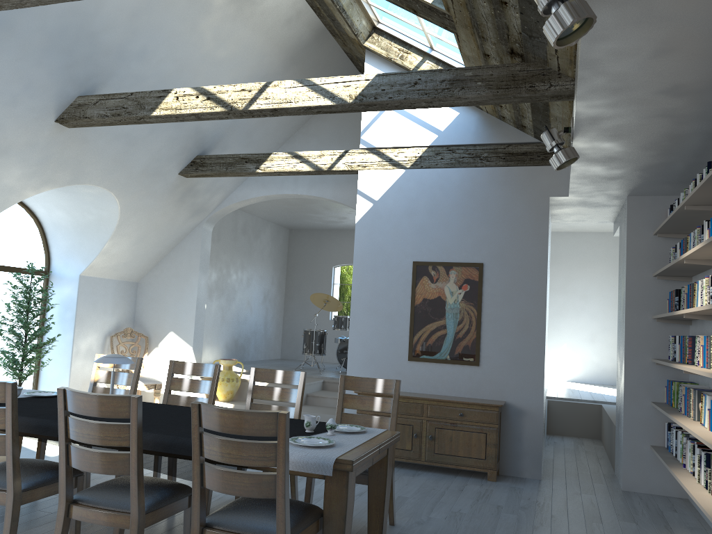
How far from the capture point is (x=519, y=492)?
5.41 metres

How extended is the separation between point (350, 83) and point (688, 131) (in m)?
2.42

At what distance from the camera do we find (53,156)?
6082 mm

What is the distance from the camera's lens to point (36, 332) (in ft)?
24.7

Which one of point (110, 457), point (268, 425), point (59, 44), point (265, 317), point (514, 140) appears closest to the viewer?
point (268, 425)

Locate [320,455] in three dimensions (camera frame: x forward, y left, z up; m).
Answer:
(3.03, 0.18, -0.92)

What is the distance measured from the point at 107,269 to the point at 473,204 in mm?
4994

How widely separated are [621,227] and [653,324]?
44.8 inches

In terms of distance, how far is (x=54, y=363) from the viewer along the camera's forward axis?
7980 mm

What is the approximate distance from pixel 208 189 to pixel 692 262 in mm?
5958

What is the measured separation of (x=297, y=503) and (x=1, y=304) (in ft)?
19.9

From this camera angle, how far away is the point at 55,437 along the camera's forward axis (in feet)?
11.3

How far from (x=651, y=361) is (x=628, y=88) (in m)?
3.24

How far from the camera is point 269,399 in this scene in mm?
4764

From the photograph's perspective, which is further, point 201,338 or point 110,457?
point 201,338

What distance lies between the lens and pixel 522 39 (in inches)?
166

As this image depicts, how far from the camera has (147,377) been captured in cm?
837

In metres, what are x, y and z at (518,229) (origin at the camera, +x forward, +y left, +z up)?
(6.25, -1.64, 0.38)

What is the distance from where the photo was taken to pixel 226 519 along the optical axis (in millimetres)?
2782

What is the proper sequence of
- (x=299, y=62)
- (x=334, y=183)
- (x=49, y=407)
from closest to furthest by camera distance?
(x=49, y=407) → (x=299, y=62) → (x=334, y=183)

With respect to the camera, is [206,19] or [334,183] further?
[334,183]

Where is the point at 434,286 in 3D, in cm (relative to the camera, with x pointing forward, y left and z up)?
(645, -82, -21)

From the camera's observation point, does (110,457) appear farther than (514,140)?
No
